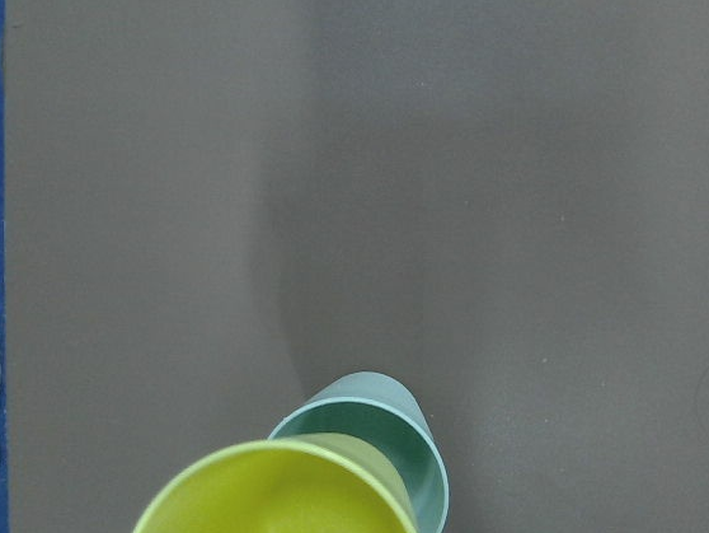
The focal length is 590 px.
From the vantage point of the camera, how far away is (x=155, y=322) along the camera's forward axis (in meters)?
0.328

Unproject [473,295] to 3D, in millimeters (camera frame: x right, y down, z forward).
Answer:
(63, 15, 309)

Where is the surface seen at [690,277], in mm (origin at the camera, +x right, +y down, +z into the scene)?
(173, 6, 296)

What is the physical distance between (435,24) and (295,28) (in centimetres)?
7.3

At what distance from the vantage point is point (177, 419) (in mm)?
331

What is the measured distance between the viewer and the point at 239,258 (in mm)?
321

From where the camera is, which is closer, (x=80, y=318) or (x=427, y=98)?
(x=427, y=98)

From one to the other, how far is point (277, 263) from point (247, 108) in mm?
85

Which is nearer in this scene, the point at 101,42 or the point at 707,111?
the point at 707,111

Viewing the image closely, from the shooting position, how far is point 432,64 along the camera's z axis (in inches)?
11.92

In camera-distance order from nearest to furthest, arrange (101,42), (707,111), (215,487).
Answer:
1. (215,487)
2. (707,111)
3. (101,42)

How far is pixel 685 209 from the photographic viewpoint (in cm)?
29.4

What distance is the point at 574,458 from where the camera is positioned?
0.308 metres

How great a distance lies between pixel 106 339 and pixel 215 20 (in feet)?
0.603

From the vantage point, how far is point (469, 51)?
300 millimetres

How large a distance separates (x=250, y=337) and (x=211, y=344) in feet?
0.074

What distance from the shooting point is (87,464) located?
33.8cm

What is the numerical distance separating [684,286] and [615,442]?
0.089 metres

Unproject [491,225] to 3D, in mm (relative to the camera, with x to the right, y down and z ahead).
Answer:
(72, -21, 306)

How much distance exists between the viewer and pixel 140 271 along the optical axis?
1.073ft

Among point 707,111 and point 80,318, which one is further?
point 80,318

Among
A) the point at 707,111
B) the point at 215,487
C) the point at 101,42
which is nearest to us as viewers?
the point at 215,487

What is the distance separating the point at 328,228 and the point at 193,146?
8.5cm
